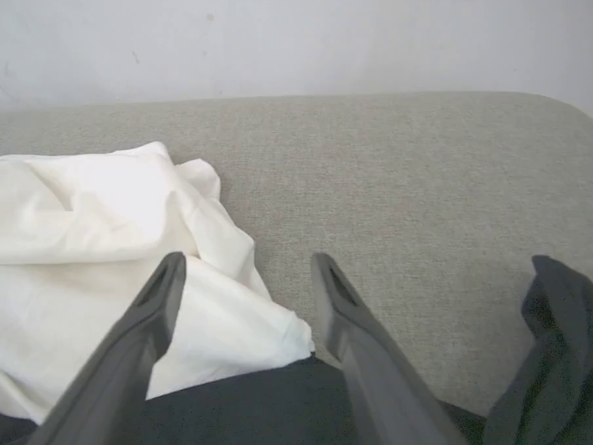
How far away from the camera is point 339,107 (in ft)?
1.21

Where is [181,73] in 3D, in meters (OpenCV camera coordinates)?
(-0.178, -0.232, 0.479)

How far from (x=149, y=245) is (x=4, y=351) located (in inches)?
3.92

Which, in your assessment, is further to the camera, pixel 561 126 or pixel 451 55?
pixel 451 55

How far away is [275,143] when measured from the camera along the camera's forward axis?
0.31m

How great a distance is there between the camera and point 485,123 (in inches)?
13.70

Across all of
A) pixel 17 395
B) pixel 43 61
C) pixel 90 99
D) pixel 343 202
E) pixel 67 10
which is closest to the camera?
pixel 17 395

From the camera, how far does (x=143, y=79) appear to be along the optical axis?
485mm

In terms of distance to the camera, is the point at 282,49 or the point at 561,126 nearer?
the point at 561,126

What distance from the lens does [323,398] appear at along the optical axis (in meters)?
0.17

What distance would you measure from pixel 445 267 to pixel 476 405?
8.2 centimetres

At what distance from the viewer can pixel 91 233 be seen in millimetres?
182

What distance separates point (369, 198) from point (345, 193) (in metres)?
0.02

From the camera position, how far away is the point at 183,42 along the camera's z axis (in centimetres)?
44.3

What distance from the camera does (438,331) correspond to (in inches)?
7.97

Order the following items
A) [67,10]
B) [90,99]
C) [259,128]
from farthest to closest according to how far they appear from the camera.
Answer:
1. [90,99]
2. [67,10]
3. [259,128]

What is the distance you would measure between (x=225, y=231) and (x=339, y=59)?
0.38 meters

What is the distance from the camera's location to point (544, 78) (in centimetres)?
51.4

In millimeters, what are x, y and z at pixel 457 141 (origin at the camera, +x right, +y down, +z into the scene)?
(148, -75, 322)

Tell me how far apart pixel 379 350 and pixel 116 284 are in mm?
177

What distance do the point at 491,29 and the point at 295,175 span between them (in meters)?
0.38

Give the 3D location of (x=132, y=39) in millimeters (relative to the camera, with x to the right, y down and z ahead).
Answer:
(-236, -266, 435)

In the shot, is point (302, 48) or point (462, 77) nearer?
point (302, 48)
